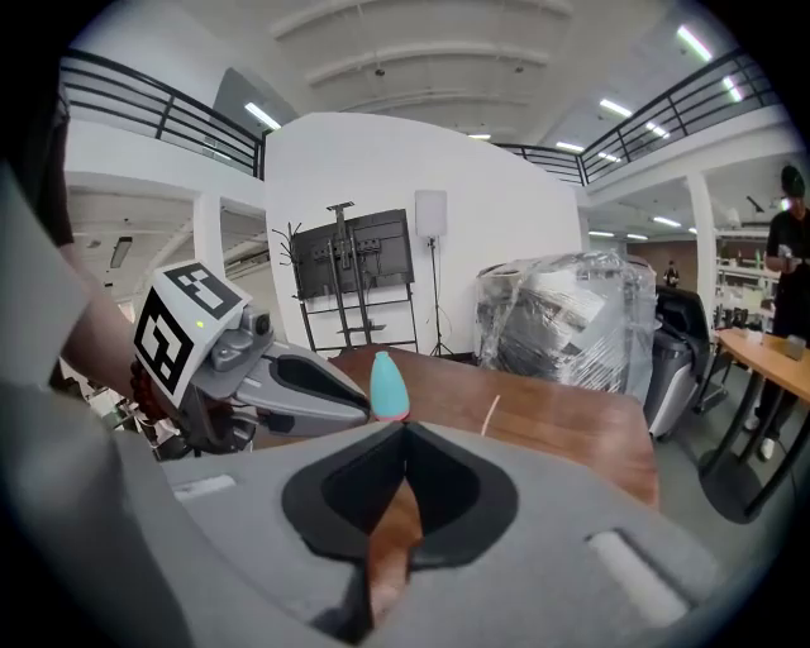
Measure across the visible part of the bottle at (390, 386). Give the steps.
Physical span: about 7.2 cm
Edges: (370, 386), (405, 386)
Span in the image = 405 - 370 = 35 px
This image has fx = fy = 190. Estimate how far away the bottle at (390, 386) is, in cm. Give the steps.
Distance = focal length * physical span / span in the image = 190 * 7.2 / 35 = 39.1 cm
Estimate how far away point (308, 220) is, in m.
1.76
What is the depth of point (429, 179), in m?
1.59
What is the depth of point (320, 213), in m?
1.73
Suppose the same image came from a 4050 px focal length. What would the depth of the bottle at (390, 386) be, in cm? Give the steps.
Distance = focal length * physical span / span in the image = 4050 * 7.2 / 35 = 833.1 cm
